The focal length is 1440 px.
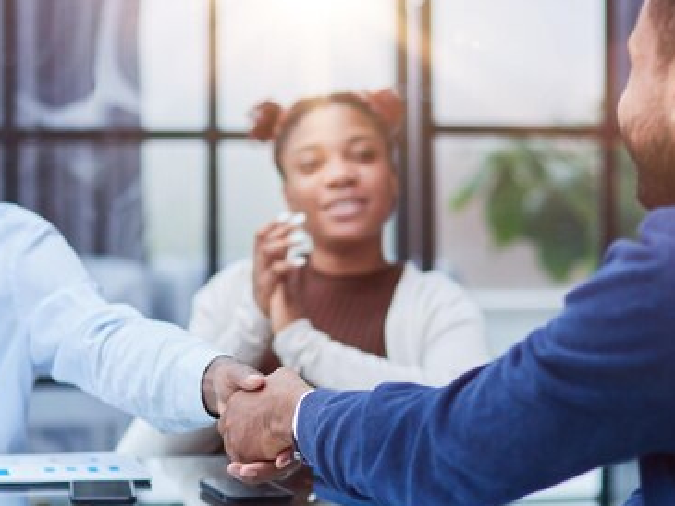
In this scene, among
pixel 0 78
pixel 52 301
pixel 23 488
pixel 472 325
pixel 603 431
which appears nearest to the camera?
pixel 603 431

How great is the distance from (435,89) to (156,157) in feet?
2.75

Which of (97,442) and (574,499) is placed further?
(97,442)

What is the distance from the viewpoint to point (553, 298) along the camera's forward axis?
5471mm

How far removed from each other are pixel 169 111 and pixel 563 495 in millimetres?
2284

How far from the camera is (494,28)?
14.7ft

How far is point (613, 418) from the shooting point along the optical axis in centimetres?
114

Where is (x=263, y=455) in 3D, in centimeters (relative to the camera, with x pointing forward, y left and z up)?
(172, 9, -24)

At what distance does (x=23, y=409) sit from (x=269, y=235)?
0.69m

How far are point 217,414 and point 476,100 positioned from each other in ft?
8.06

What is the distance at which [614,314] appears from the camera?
112 cm

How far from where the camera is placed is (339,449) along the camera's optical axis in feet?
4.55

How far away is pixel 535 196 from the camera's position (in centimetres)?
683

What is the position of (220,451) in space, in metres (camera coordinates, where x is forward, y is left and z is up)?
(2.63, 0.21, -0.36)

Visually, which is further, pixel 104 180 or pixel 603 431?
pixel 104 180

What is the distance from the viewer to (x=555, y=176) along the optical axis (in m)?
6.02

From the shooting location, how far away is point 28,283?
256cm

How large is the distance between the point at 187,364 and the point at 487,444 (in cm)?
99

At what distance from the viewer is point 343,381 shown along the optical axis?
2.88m

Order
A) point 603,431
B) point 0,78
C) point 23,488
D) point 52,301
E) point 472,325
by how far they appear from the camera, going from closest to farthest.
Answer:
point 603,431, point 23,488, point 52,301, point 472,325, point 0,78

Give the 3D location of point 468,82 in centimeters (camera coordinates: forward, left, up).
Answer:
(431, -39, 50)

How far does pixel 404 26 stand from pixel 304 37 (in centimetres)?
29

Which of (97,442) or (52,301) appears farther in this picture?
(97,442)
